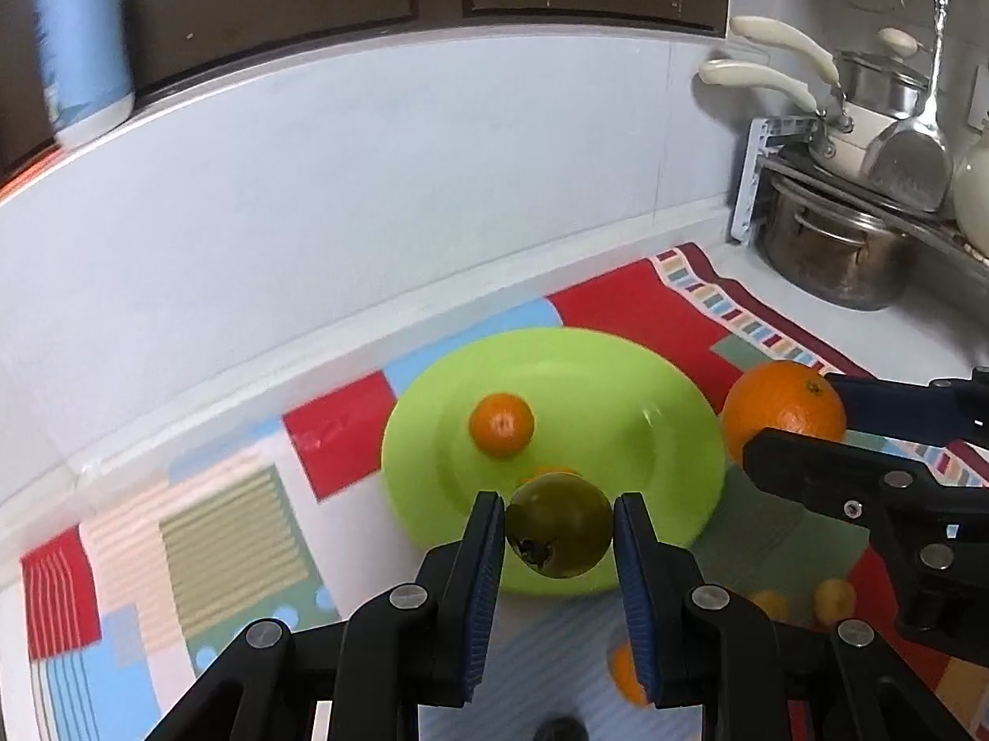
Query: will need to grip the small orange, how wide is it
A) 1.6 inches
B) 1.1 inches
Result: A
Query: Which is the closer of the two, the green fruit or the green plate?
A) the green fruit
B) the green plate
Result: A
Query: Distance of the green fruit at (x=561, y=523) relative to the small orange at (x=501, y=425)?
A) 7.2 inches
B) 21.4 inches
C) 12.4 inches
Result: A
